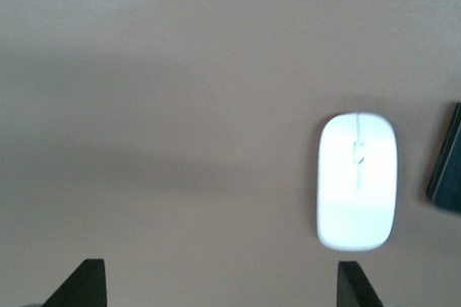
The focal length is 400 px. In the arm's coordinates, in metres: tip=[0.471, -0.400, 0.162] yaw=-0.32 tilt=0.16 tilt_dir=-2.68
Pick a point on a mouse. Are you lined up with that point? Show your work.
Mouse: pixel (355, 182)
Spot straight below the gripper: (256, 171)
Gap right in the picture ≈ 0.076 m
Gap up in the picture ≈ 0.001 m
Picture right, in the arm's axes = (cos(yaw), sin(yaw)) = (cos(-0.32), sin(-0.32)) = (0.949, -0.315)
Picture up, in the arm's axes = (-sin(yaw), cos(yaw)) = (0.315, 0.949)
Move = gap right × picture right + gap up × picture up = 0.076 × (0.949, -0.315) + 0.001 × (0.315, 0.949) = (0.072, -0.023) m
Target = tip + move = (0.471, -0.400) + (0.072, -0.023) = (0.543, -0.423) m
Distance to move = √(0.072² + (-0.023)²) = 0.076 m
Lined up (within 0.02 m)? 0.076 ≥ 0.02, so no
